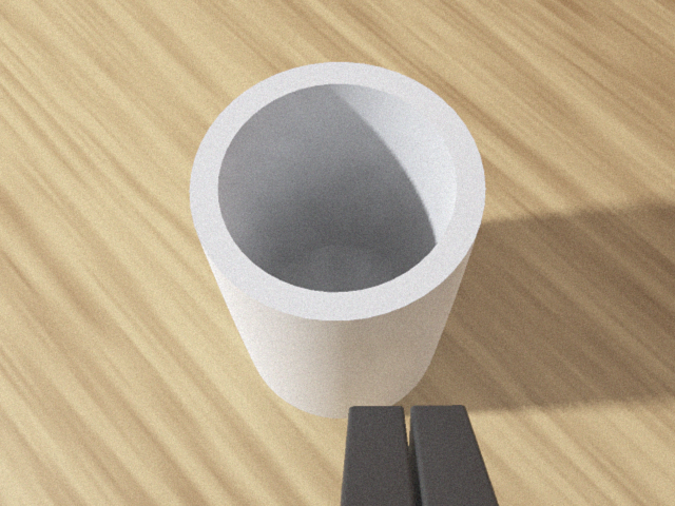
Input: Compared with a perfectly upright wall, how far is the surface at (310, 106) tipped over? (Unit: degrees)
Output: Approx. 0°
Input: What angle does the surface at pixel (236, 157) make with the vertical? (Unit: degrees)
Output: Approx. 0°
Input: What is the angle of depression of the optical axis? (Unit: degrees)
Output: Approx. 65°
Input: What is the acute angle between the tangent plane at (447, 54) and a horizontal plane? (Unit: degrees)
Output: Approx. 0°
